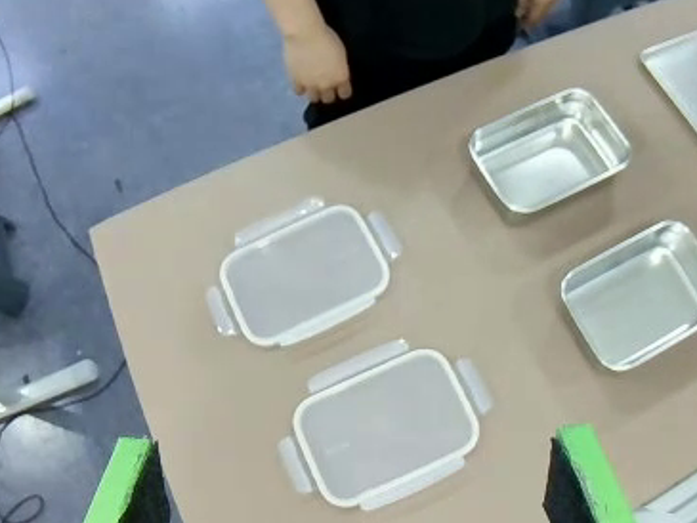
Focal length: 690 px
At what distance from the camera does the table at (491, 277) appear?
about 81 cm
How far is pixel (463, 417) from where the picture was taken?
about 75 cm
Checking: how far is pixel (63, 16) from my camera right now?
about 223 cm
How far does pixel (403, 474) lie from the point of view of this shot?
about 73 cm
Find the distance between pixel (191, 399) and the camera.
about 78 cm
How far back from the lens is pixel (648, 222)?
about 82 cm
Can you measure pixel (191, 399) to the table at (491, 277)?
about 38 cm
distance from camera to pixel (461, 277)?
about 81 cm
